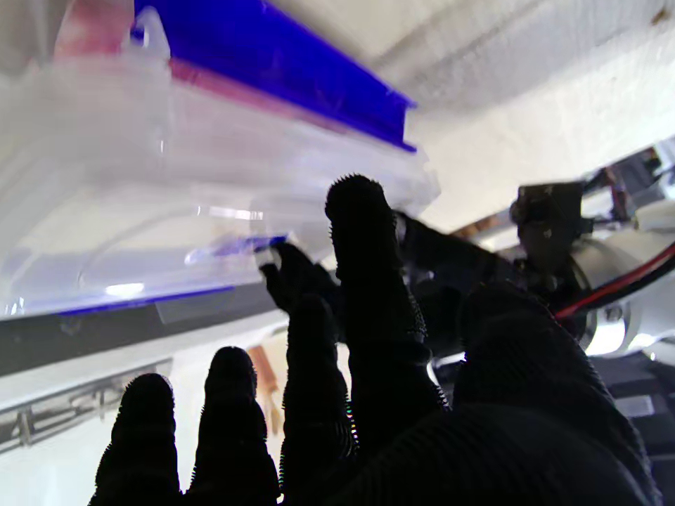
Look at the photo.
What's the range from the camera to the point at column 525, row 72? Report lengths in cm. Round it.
Somewhere near 27 centimetres.
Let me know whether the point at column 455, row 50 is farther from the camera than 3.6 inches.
yep
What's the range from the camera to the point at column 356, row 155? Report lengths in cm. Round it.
It's roughly 16 centimetres from the lens.
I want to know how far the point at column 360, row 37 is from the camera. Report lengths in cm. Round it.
18 centimetres from the camera.
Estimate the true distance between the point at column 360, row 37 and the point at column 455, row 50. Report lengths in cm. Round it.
Approximately 7 centimetres.
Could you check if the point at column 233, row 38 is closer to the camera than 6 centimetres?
nope
